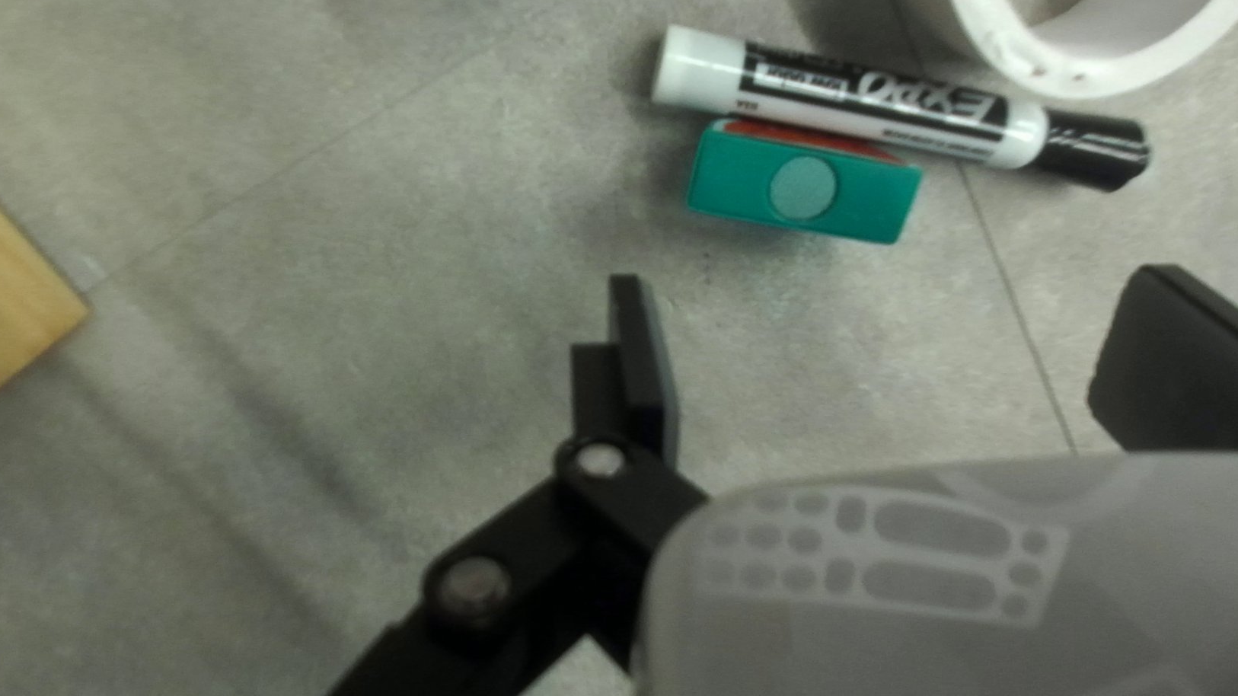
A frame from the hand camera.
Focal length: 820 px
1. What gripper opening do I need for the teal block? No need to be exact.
23 millimeters
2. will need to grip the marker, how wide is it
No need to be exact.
16 millimeters
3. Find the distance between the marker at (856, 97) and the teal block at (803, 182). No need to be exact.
23 millimeters
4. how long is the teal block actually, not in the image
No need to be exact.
52 millimeters
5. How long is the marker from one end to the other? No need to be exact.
119 millimeters
